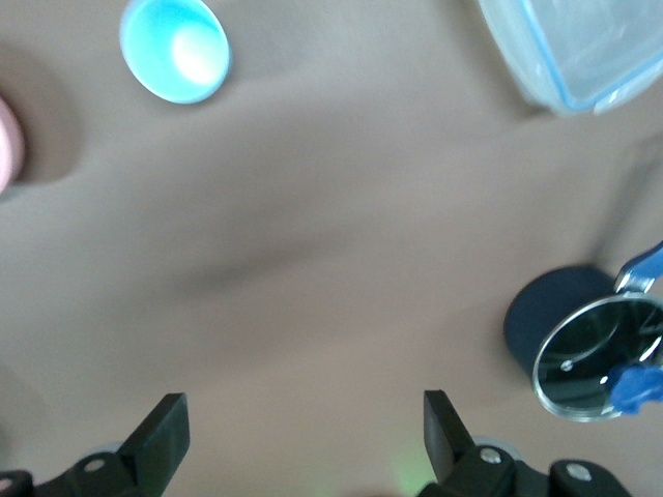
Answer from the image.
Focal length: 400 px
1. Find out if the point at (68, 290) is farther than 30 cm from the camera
Yep.
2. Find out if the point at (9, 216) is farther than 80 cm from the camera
Nope.
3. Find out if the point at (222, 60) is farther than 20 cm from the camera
Yep.
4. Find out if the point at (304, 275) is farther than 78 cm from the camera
Nope.
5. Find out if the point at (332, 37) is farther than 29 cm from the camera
Yep.
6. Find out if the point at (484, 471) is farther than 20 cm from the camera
Nope.
